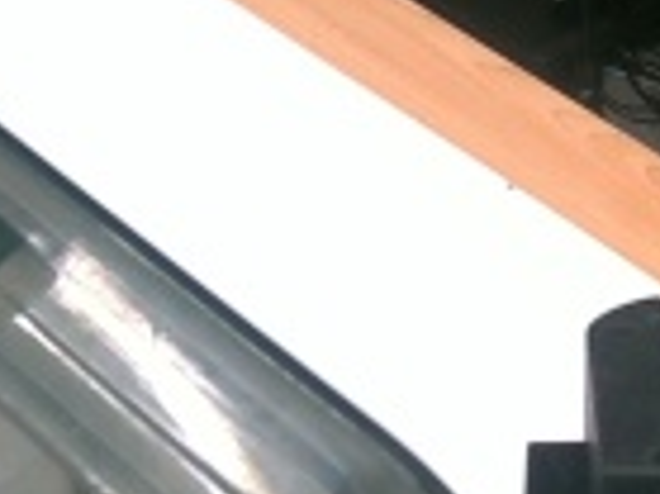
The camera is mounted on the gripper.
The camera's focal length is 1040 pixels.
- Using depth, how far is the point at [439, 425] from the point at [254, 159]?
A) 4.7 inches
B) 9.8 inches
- A
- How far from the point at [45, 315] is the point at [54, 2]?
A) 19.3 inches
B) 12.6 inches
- B
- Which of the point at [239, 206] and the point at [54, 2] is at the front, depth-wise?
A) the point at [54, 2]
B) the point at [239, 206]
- B
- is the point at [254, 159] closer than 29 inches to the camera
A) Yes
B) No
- A
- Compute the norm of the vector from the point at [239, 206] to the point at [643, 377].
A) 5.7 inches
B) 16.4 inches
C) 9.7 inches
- C
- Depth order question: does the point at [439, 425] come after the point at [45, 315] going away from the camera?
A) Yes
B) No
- A
